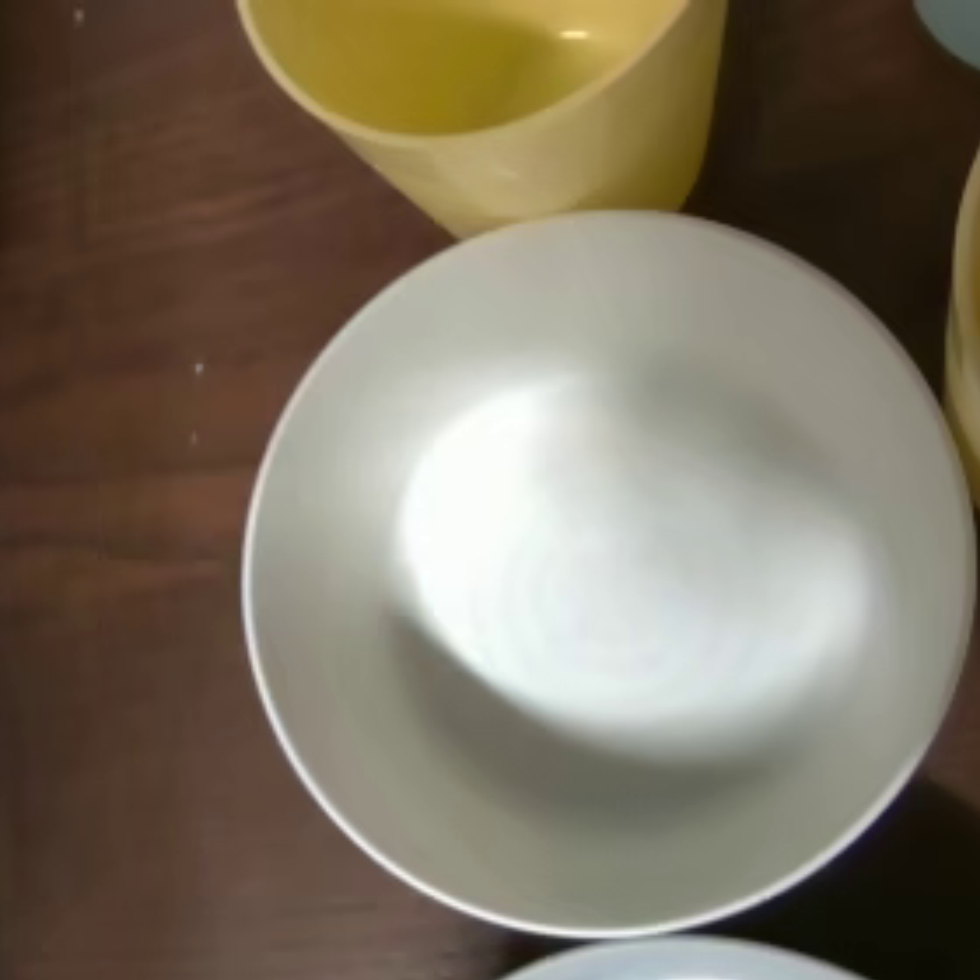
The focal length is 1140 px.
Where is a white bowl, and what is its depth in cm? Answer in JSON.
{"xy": [610, 582], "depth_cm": 22.8}
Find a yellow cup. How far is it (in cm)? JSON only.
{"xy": [460, 92], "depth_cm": 23.2}
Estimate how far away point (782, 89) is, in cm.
22.6
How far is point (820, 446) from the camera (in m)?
0.206
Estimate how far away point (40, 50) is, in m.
0.281
